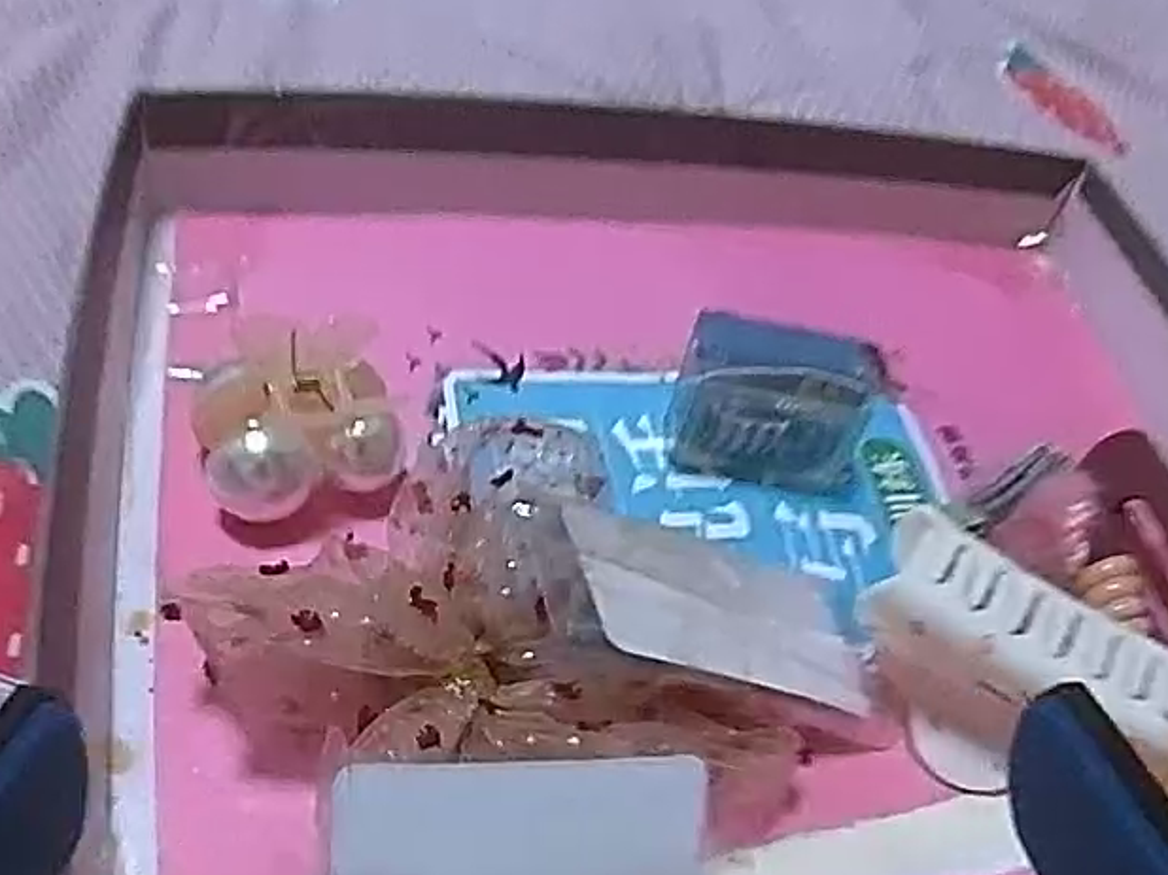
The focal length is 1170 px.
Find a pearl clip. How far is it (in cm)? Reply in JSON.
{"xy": [299, 443], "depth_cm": 23.3}
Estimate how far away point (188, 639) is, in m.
0.22
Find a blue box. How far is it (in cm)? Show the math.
Location: (772, 395)
Endpoints: (760, 490), (794, 325)
Span in the image = sqrt((794 - 760)^2 + (490 - 325)^2) = 168 px
Real span ≈ 4.0 cm
Depth = focal length * real span / span in the image = 1170 * 4.0 / 168 = 27.9 cm
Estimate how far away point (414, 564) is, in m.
0.21
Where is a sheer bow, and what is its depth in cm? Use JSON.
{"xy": [431, 651], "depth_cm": 20.0}
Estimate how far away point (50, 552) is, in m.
0.19
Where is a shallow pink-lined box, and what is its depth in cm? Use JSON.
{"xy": [110, 395], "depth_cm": 24.1}
